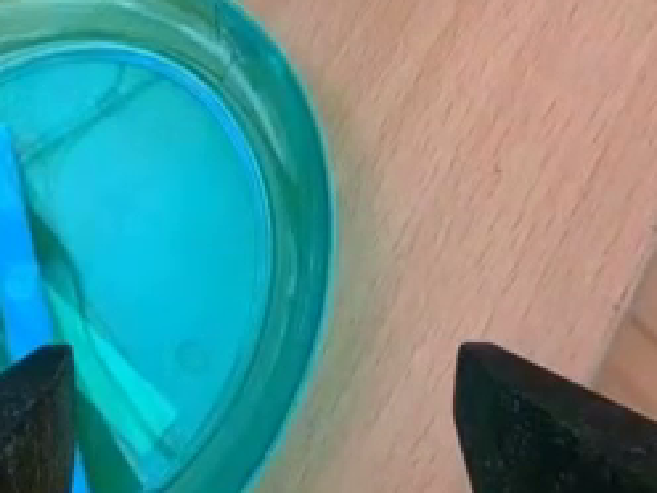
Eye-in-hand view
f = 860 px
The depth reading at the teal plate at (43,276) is 8 inches.
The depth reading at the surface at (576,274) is 7 inches.
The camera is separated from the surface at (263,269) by 7 inches.
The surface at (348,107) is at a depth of 8 inches.
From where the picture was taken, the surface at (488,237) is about 7 inches away.
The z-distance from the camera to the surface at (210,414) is 7 inches.
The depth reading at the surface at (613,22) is 7 inches.
